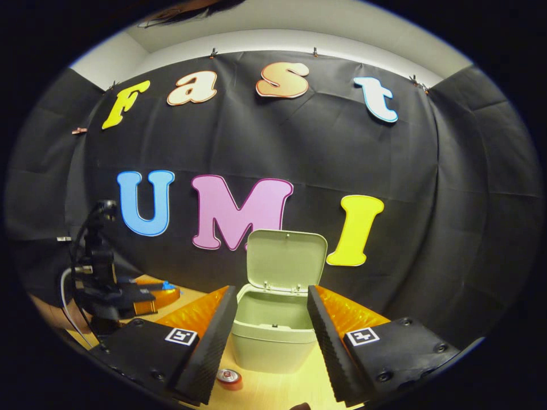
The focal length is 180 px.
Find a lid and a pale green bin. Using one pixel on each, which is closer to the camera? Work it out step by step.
Lid: at (286, 252), depth ≈ 43.1 cm
Pale green bin: at (273, 335), depth ≈ 26.0 cm
Comparison: 26.0 < 43.1
Closer to the camera: pale green bin
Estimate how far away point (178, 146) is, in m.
0.56
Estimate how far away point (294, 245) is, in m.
0.42
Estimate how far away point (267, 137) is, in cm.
55.0
